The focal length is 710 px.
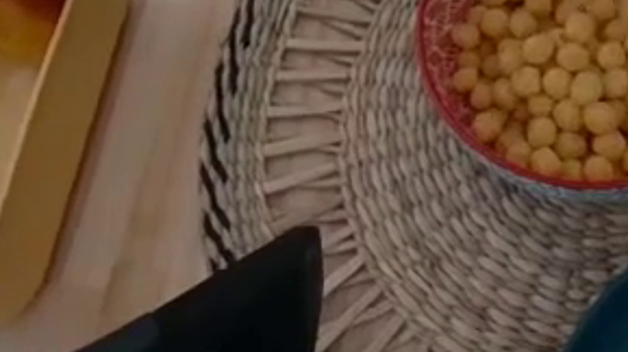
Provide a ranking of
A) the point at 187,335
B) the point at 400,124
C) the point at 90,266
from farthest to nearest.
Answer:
the point at 90,266 → the point at 400,124 → the point at 187,335

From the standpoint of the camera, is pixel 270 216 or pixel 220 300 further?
pixel 270 216

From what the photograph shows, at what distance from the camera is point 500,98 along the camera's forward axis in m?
0.236

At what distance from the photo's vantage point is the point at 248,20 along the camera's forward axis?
33.5cm

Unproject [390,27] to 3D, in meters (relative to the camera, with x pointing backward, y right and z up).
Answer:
(-0.315, 0.035, 0.067)

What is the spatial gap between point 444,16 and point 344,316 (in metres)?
0.122

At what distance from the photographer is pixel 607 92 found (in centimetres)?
21.8

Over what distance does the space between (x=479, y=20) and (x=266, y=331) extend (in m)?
0.193

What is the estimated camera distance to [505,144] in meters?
0.233

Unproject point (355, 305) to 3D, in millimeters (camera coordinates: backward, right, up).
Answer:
(-282, 17, -51)

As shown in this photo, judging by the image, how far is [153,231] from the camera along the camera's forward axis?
322mm

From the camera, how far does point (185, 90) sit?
1.114 feet

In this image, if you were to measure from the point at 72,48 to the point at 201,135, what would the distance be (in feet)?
0.207

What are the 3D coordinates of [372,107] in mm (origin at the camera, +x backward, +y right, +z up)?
(-306, 26, 30)

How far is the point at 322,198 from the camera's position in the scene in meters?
0.301

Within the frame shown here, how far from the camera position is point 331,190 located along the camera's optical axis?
30.1 centimetres

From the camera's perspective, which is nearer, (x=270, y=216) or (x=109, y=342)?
(x=109, y=342)

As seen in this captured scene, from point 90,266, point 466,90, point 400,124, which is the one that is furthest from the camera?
point 90,266

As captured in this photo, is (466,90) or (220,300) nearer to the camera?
(220,300)

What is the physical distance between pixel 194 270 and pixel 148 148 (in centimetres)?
6.2

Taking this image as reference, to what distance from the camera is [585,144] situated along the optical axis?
223mm

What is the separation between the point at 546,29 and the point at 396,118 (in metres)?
0.084

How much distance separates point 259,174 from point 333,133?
0.036 m
